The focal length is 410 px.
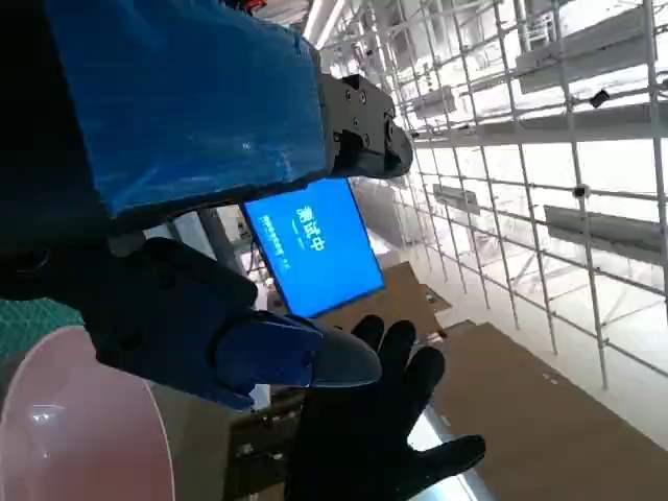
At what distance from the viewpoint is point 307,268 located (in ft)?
4.588

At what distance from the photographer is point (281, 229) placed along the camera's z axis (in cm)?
134.2

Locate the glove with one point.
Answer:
(376,428)

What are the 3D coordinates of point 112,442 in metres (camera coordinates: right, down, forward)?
(-0.163, 0.140, 0.300)

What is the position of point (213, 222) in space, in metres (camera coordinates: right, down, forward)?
(-0.364, -0.092, 1.250)

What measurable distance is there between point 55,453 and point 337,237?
1.144m

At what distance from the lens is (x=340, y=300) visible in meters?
1.457

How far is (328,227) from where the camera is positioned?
1.371m

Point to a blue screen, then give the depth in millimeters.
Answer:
[313,244], 1379 millimeters

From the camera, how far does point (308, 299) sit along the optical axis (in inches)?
56.26

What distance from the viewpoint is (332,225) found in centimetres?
137.3

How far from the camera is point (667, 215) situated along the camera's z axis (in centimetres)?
248.3

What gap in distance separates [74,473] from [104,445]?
0.023m

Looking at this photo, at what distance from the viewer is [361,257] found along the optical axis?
1.430 metres

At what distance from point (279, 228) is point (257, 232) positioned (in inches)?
2.83
